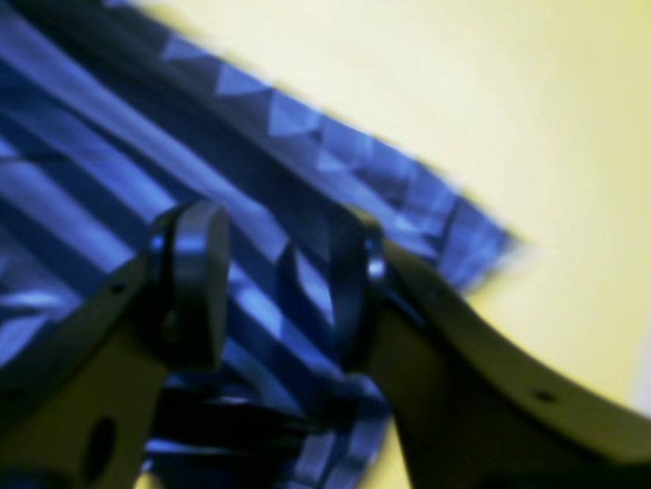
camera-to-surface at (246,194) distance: 21.5cm
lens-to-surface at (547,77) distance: 30.3cm
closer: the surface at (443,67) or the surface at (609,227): the surface at (443,67)
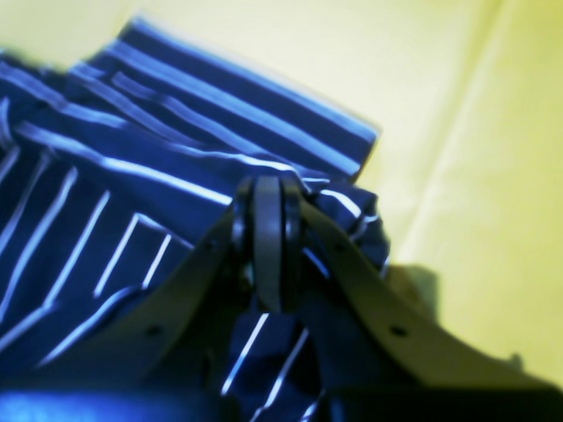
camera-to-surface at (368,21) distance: 24.4cm
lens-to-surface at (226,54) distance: 24.3cm
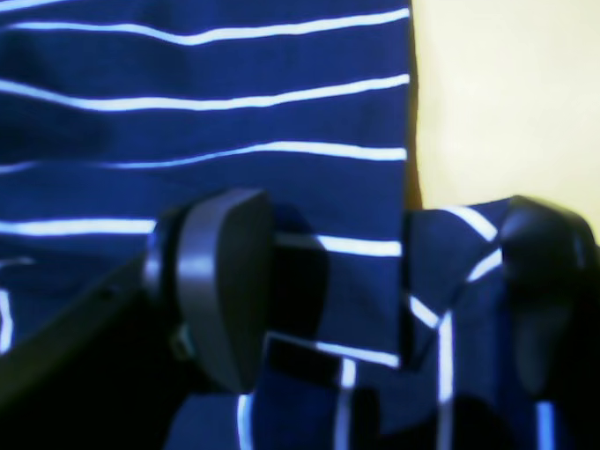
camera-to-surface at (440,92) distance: 15.3cm
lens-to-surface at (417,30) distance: 15.8cm
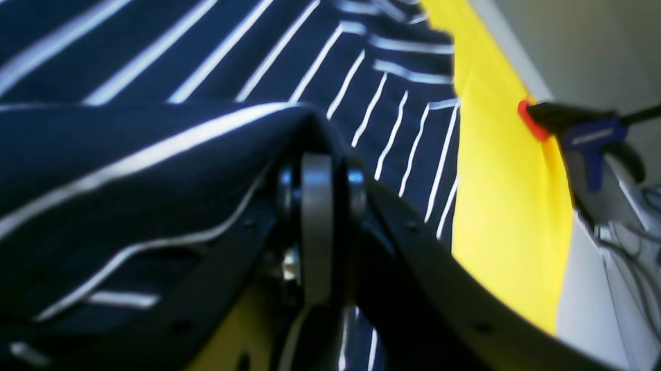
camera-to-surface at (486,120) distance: 42.1cm
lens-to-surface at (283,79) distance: 24.6cm
